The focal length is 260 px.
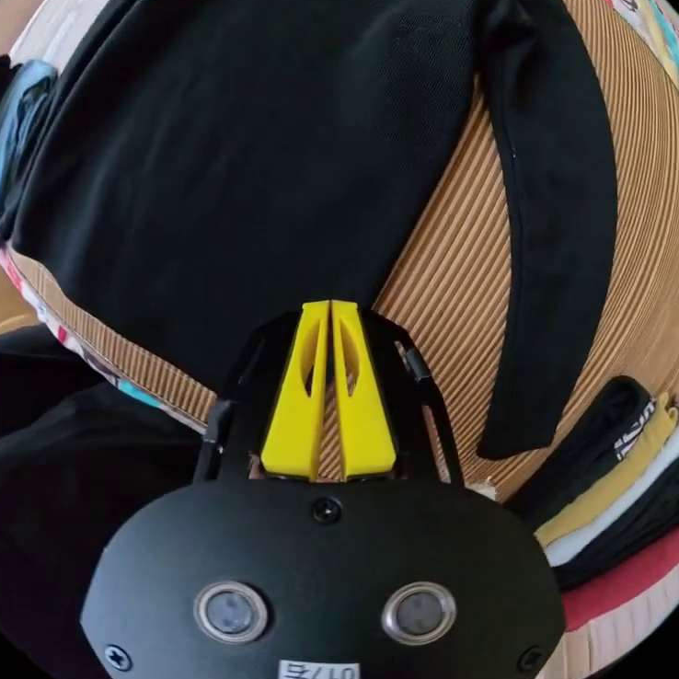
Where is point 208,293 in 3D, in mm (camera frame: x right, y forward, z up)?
(-84, 150, 28)

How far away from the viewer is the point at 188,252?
14.0 centimetres

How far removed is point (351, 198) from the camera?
124 mm

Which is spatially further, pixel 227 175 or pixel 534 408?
pixel 534 408

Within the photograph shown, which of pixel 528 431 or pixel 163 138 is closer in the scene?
pixel 163 138

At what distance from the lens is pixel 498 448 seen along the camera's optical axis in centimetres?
19.2

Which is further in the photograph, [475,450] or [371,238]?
[475,450]

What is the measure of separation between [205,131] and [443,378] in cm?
22.5

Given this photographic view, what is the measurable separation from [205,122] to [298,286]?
120 millimetres

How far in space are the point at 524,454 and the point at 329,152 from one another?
0.959ft

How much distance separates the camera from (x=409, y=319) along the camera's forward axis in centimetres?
16.7

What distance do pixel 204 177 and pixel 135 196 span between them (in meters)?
0.060

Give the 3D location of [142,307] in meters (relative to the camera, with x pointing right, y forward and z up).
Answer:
(-0.145, 0.154, 0.020)

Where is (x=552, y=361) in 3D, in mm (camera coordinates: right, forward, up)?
(162, 159, -20)

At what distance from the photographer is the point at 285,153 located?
0.382ft

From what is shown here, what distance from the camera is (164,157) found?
0.114 metres

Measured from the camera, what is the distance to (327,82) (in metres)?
0.095

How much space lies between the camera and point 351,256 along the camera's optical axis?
13.6 centimetres

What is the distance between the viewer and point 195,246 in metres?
0.138

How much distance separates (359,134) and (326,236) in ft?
0.197

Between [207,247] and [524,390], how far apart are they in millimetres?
246
